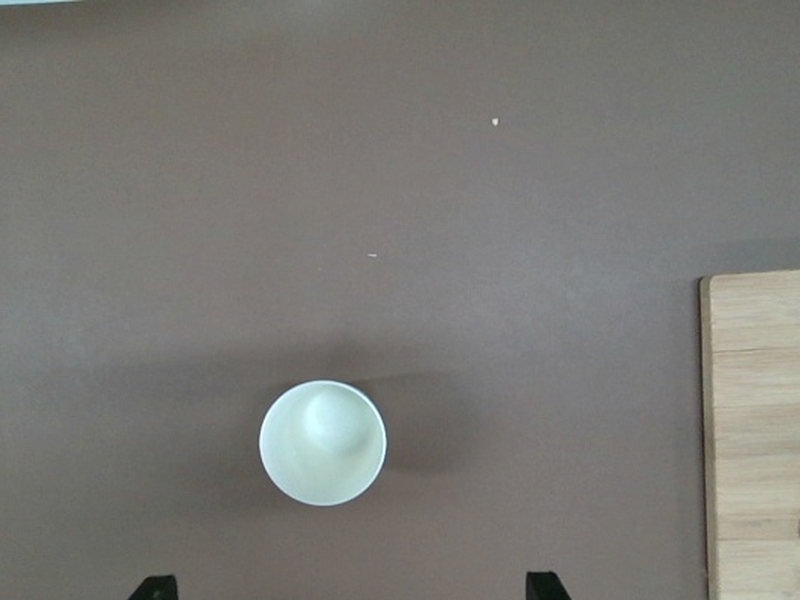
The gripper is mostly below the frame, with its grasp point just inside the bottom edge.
Measured only along the gripper's pointing direction, how far away from the fingertips is the cup at pixel (323,434), in centimetres? 27.2
How far left or right should I steer the arm to line up with the cup at pixel (323,434), in centimetres? Use signs: + is left. 3.6
